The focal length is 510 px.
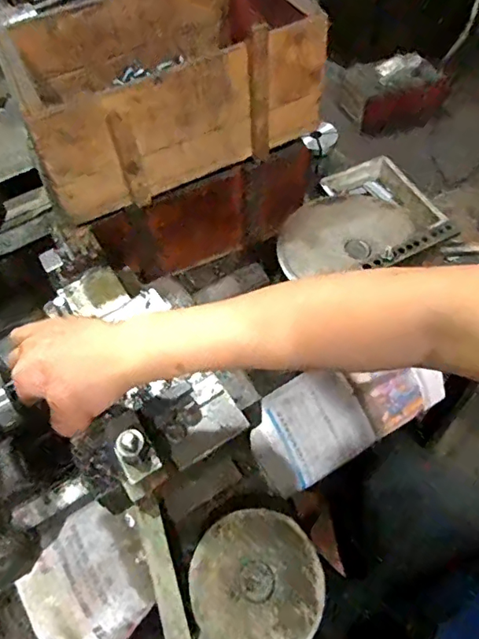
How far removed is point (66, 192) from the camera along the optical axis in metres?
0.568

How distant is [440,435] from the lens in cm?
69.5

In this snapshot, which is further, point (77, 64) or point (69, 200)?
point (77, 64)

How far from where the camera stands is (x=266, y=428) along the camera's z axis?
2.016ft

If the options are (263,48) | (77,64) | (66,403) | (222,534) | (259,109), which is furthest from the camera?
(77,64)

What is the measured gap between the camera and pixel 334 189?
84.8 centimetres

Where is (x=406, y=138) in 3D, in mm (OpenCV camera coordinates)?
(741, -809, 2249)

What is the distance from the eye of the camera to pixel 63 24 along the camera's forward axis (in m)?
0.642

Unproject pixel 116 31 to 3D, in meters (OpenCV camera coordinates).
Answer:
(-0.172, -0.403, 0.675)

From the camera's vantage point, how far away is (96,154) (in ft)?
1.806

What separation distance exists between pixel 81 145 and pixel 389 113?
6.555ft

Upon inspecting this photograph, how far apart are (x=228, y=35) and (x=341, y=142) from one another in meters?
1.635

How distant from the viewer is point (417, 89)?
85.05 inches

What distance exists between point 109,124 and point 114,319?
8.37 inches

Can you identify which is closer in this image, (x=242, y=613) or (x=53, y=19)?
(x=242, y=613)

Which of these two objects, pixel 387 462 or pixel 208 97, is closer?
pixel 208 97

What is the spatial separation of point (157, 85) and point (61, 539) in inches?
19.42

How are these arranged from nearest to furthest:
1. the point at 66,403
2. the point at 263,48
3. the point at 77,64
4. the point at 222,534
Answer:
1. the point at 66,403
2. the point at 222,534
3. the point at 263,48
4. the point at 77,64

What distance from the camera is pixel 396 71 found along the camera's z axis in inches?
83.90

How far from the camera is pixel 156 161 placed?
1.949 feet

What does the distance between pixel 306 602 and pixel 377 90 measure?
220.1 centimetres

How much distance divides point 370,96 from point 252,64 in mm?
1836

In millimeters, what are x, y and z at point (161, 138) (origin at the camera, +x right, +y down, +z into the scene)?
(-91, -212, 576)
